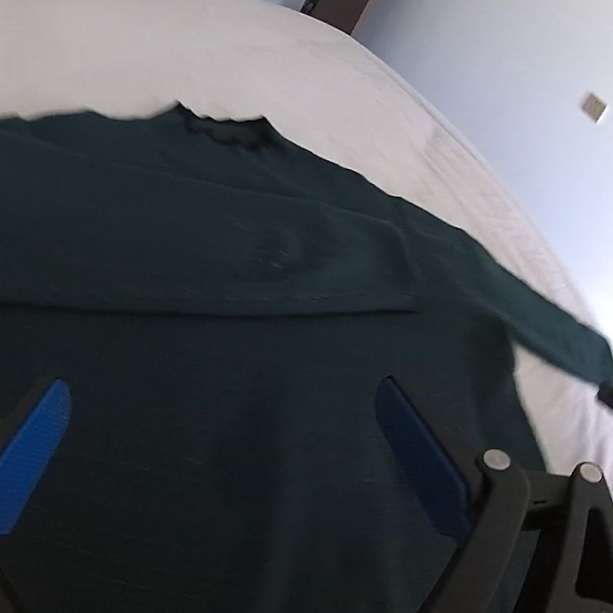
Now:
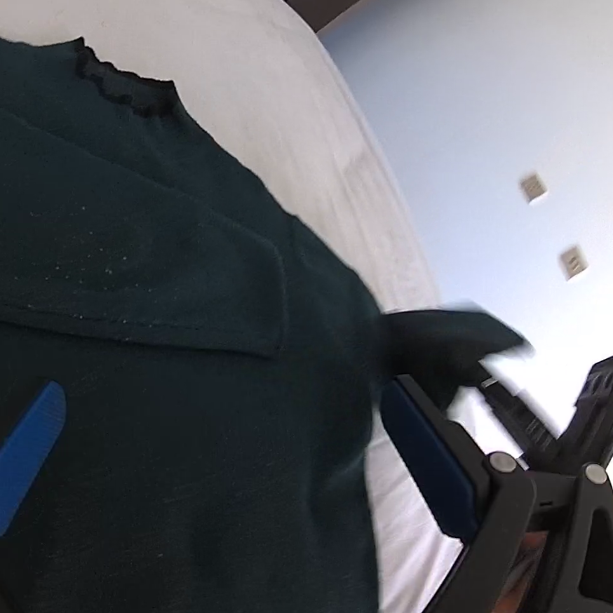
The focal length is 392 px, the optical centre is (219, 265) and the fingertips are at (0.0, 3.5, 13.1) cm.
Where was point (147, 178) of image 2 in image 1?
[277, 194]
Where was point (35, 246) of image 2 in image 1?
[216, 257]
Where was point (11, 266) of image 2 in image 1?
[204, 274]
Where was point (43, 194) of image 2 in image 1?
[208, 220]
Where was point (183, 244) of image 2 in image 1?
[323, 236]
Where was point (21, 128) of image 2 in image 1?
[172, 177]
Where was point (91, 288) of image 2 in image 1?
[267, 280]
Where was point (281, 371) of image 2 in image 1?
[426, 319]
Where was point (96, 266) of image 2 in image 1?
[264, 264]
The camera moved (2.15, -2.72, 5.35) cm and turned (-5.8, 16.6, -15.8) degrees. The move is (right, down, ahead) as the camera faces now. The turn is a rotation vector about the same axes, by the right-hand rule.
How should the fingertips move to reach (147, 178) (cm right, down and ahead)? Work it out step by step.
Match in image 1: (277, 194)
Lens distortion: too large to triangulate
Depth by eye ≈ 22.8 cm
Right of the camera ≈ -4.4 cm
Down from the camera ≈ -5.2 cm
From the fingertips = (right, down, depth) − fingertips = (-4.4, -5.2, 22.8) − (0.0, 3.5, 13.1) = (-4.4, -8.7, 9.7) cm
Between the fingers? no
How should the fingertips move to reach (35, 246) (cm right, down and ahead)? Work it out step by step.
Match in image 1: (216, 257)
Lens distortion: too large to triangulate
Depth by eye ≈ 15.8 cm
Right of the camera ≈ -8.1 cm
Down from the camera ≈ -0.8 cm
From the fingertips = (right, down, depth) − fingertips = (-8.1, -0.8, 15.8) − (0.0, 3.5, 13.1) = (-8.1, -4.3, 2.7) cm
Between the fingers? no
